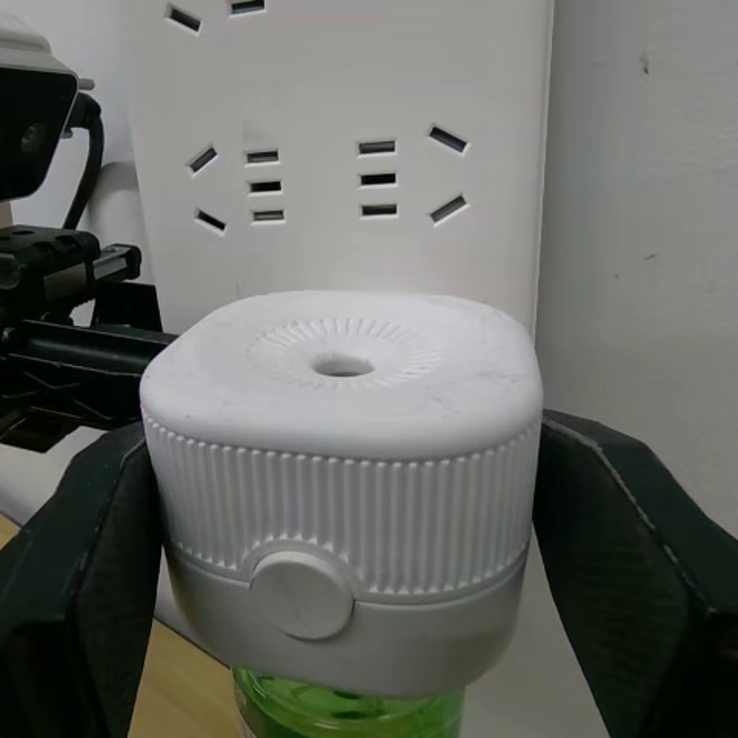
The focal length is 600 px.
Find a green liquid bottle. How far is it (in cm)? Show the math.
Location: (280, 708)
Edges: (239, 703), (462, 703)
Size in the image = 462 − 239 = 223 px
Real size ≈ 3.7 cm
Distance = focal length × real size ÷ size in the image = 600 × 3.7 ÷ 223 = 10.0 cm
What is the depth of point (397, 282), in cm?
12.1
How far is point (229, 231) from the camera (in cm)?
12.8
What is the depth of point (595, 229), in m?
0.158
